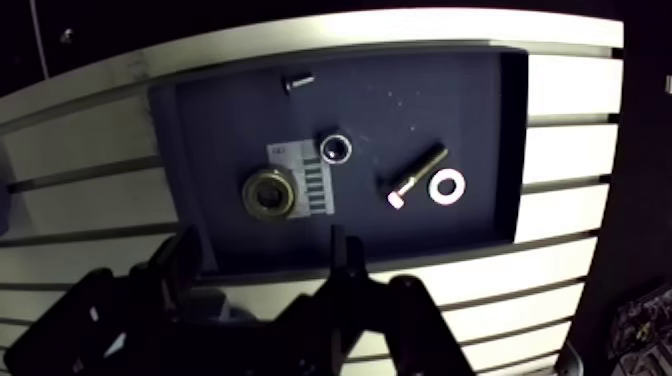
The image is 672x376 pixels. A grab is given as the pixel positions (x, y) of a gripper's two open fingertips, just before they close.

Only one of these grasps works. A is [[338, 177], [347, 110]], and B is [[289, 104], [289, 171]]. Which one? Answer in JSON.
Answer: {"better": "A", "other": "misses"}

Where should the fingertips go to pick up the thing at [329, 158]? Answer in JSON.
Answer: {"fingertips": [[302, 148], [368, 139]]}

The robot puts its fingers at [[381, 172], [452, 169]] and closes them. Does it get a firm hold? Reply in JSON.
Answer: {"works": false, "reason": "slips"}

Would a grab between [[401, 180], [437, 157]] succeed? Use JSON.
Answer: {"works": false, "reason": "too_narrow"}

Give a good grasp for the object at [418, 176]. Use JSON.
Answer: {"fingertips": [[383, 146], [423, 211]]}

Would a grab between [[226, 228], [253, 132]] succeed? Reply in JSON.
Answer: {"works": false, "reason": "slips"}

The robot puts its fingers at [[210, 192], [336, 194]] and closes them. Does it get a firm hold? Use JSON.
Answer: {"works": false, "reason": "blocked"}

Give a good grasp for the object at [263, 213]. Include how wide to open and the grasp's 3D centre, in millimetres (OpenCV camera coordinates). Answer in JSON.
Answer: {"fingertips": [[228, 179], [315, 204]], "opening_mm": 56, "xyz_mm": [-37, -4, 234]}

